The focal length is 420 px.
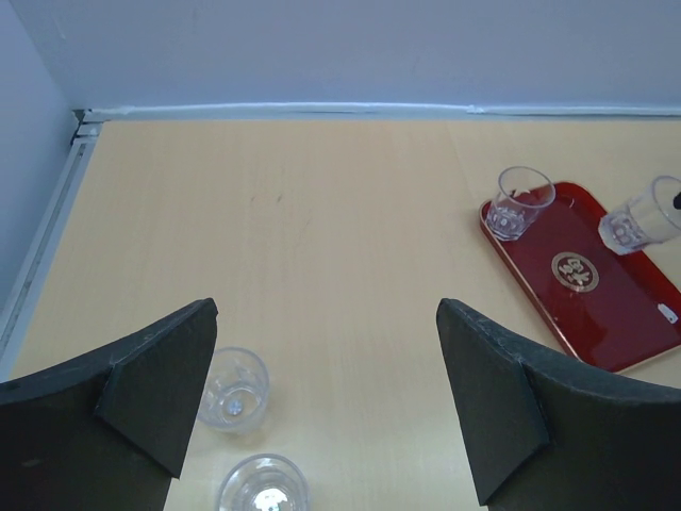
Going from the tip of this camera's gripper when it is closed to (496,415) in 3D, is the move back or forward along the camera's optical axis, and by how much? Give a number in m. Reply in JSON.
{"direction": "back", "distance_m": 0.053}

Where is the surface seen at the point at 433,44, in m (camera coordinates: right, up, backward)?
(0.126, 0.305, -0.580)

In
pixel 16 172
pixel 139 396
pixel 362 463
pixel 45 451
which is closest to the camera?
pixel 45 451

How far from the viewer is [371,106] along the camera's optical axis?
646 mm

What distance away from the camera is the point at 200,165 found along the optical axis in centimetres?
55.3

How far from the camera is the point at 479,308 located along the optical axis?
456 mm

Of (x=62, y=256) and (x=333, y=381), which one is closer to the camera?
(x=333, y=381)

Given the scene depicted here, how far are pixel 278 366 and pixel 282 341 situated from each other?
0.087 ft

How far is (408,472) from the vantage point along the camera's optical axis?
0.359 m

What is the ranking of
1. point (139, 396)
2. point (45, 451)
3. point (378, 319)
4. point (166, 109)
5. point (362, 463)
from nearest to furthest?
point (45, 451) → point (139, 396) → point (362, 463) → point (378, 319) → point (166, 109)

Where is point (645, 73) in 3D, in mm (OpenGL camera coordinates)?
(474, 295, -647)

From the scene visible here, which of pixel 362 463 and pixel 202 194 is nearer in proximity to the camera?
pixel 362 463

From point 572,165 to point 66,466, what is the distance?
674 millimetres

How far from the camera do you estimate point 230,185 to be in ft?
1.758

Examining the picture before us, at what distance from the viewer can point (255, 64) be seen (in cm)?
58.3

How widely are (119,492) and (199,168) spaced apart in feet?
1.690

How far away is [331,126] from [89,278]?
0.376m

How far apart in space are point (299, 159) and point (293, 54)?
0.149 m

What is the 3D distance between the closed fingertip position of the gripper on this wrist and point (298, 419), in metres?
0.265

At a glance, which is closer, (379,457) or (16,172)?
(379,457)

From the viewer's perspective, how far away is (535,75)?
0.633 m

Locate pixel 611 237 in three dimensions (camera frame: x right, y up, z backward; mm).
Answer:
(295, 26, -454)

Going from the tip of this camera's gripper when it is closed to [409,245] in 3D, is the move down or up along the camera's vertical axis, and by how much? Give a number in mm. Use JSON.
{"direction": "up", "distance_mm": 35}

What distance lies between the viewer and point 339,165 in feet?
1.863

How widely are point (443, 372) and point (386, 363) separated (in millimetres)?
56

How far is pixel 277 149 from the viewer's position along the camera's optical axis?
57.9 centimetres

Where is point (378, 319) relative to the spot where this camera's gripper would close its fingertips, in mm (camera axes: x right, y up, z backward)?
(43, -45, -291)
